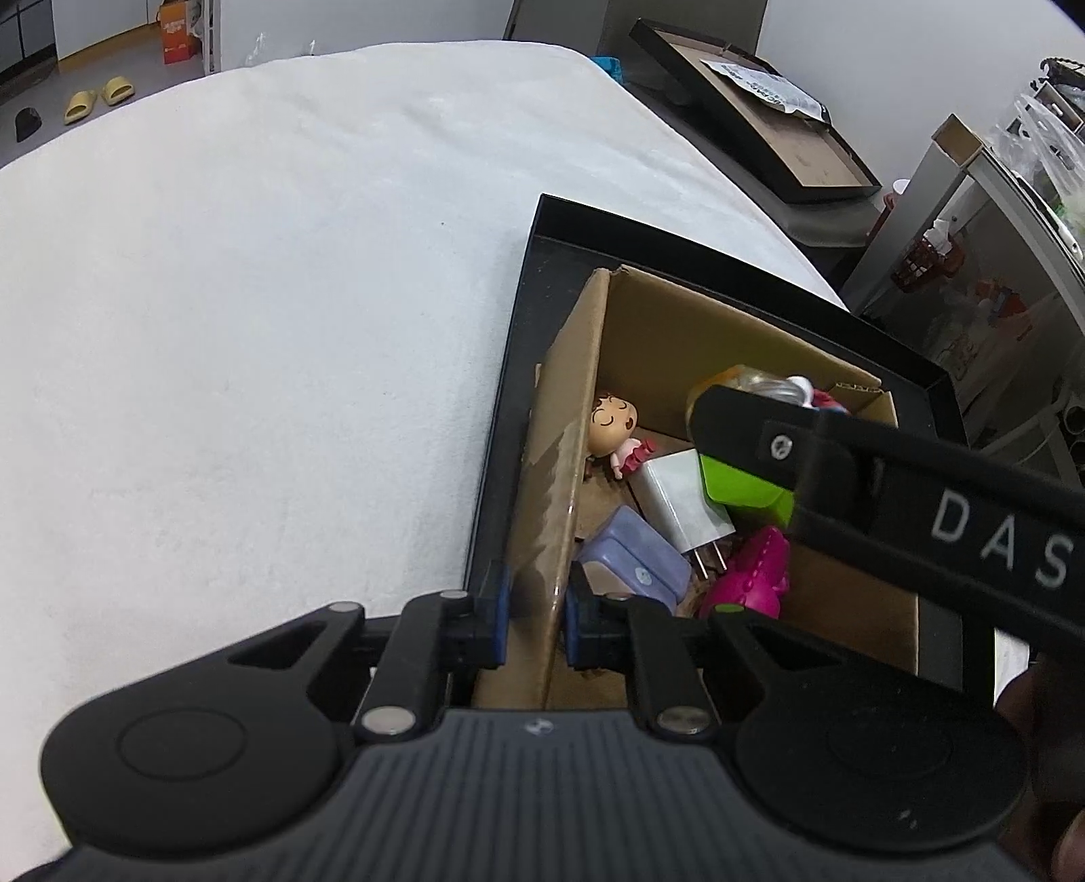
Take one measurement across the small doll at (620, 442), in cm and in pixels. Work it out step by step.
True span ≈ 3.4 cm
Edge pixels: (615, 479), (626, 402)
Span in pixels = √((626 − 615)² + (479 − 402)²) = 78 px
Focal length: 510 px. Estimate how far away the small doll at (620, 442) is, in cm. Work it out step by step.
Depth = focal length × true span / span in pixels = 510 × 3.4 / 78 = 22.2 cm
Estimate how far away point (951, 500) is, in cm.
4.8
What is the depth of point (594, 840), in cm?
4.0
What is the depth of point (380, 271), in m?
0.264
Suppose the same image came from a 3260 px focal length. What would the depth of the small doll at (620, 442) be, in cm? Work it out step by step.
Depth = focal length × true span / span in pixels = 3260 × 3.4 / 78 = 142.1 cm
